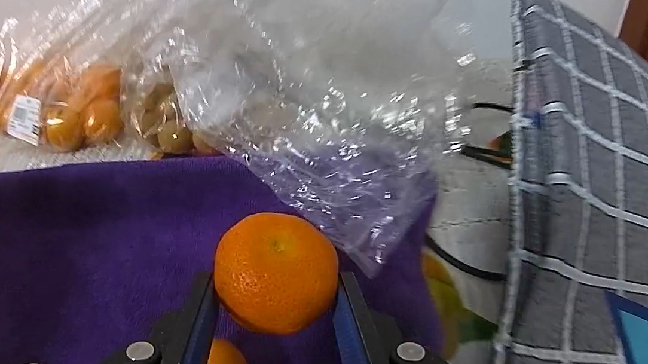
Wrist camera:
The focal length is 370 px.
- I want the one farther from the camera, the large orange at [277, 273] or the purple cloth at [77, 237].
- The purple cloth.
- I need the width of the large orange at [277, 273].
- 1.5 inches.
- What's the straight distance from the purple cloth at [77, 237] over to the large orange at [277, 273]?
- 5.6 inches.
